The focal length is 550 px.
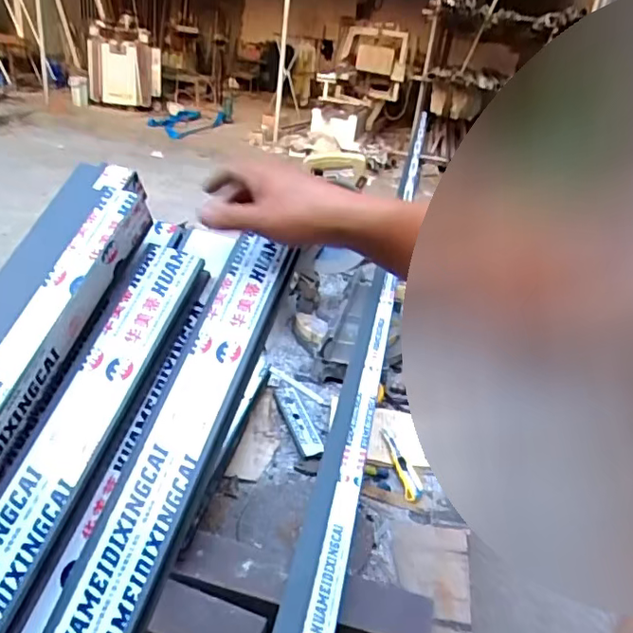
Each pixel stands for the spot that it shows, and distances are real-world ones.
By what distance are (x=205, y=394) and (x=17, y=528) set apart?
6.82 inches

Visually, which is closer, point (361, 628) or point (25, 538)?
point (25, 538)

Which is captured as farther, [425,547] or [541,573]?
[541,573]

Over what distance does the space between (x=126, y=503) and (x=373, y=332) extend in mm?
997

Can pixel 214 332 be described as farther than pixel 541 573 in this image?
No

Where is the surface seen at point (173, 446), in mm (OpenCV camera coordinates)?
(-122, 111, 472)

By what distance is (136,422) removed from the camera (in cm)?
49.2

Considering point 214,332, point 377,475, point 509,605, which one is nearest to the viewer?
point 214,332

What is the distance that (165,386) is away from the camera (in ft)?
1.661

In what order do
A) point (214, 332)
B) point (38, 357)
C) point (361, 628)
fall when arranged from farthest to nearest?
point (361, 628)
point (214, 332)
point (38, 357)

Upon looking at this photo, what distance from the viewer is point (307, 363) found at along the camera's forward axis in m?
1.411

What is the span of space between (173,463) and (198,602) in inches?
15.80

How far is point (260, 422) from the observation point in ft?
3.975

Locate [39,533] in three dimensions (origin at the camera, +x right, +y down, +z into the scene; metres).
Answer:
(-0.210, 0.165, 0.420)

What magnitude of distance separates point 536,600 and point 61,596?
5.284ft

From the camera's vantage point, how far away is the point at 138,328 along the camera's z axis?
1.646 ft

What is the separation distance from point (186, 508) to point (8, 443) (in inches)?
6.13

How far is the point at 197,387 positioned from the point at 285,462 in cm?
67.9

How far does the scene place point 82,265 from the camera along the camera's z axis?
0.497 m

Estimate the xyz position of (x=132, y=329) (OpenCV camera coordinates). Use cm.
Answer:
(-16.7, 1.2, 50.1)

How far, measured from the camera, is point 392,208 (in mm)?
492

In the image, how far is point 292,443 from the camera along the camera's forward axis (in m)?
1.192

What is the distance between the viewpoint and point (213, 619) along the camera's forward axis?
744 millimetres
